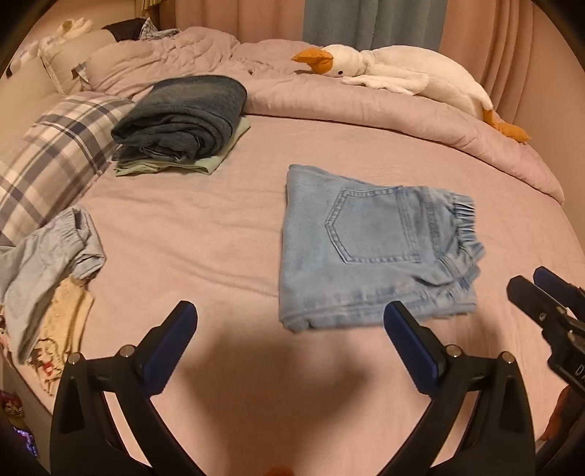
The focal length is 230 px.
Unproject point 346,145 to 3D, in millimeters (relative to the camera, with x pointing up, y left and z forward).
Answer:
(169, -96, 372)

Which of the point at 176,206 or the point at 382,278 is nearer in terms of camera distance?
the point at 382,278

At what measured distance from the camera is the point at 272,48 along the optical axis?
658mm

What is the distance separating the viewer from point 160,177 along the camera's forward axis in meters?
0.31

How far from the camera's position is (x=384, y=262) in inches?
8.22

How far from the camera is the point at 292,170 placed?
0.937 feet

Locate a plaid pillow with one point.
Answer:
[55,154]

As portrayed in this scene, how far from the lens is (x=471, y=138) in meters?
0.38

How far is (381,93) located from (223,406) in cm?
59.9

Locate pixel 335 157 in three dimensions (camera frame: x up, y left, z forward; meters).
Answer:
(0.134, -0.069, 0.347)

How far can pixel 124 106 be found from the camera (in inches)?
13.38

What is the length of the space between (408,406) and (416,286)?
0.374 ft

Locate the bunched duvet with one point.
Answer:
(366, 106)

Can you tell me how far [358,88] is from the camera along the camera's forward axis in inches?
16.39

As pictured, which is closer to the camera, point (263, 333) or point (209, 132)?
point (263, 333)

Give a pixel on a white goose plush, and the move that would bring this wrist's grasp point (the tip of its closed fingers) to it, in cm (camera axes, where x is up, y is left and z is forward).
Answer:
(395, 70), offset (52.2, -29.4, 33.0)

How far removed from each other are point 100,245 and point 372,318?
13.29 inches

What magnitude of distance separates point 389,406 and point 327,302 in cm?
11.2

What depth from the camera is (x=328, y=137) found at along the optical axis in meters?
0.39

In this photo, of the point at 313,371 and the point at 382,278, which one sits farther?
the point at 382,278
